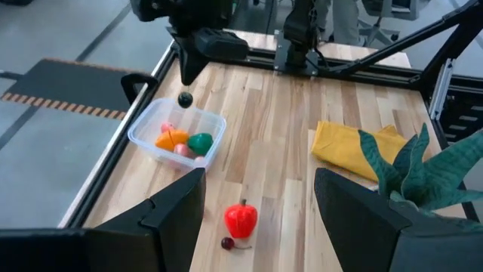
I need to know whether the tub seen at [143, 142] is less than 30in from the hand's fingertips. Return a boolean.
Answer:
True
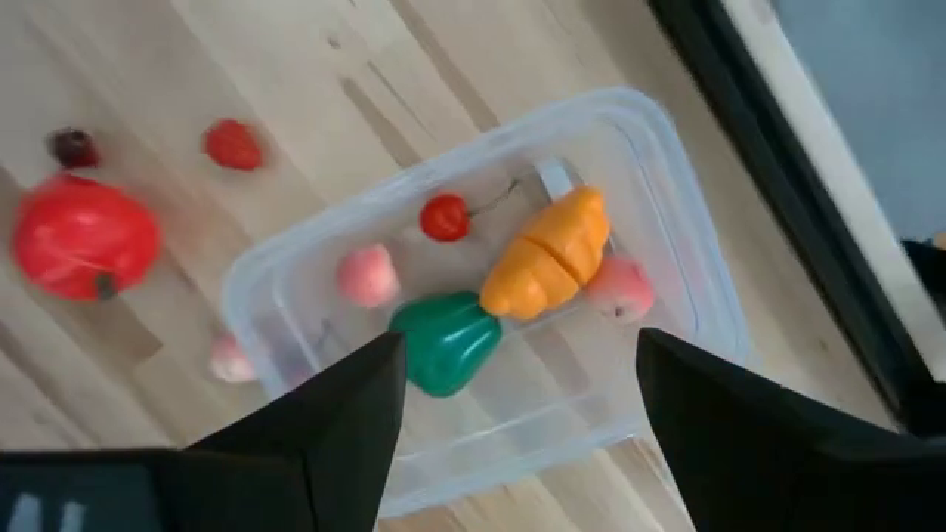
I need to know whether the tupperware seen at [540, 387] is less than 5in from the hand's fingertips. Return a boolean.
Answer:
False
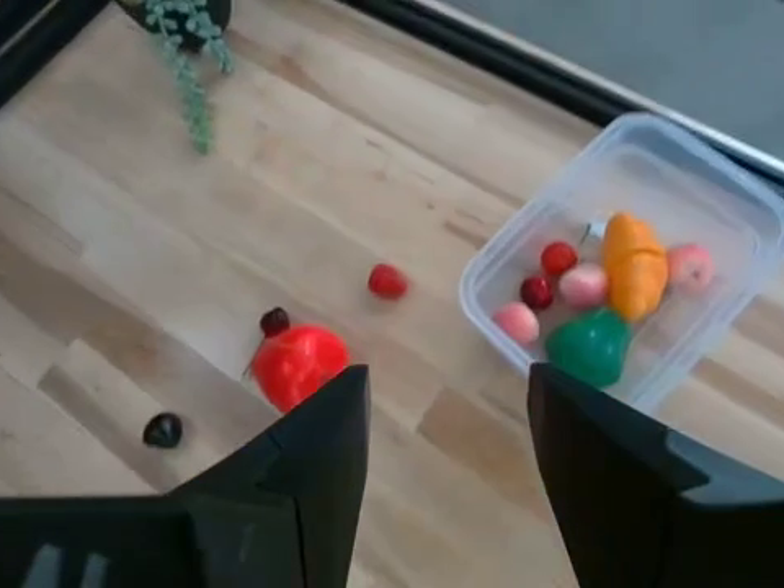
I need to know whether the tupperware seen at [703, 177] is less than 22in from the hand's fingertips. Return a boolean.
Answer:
True
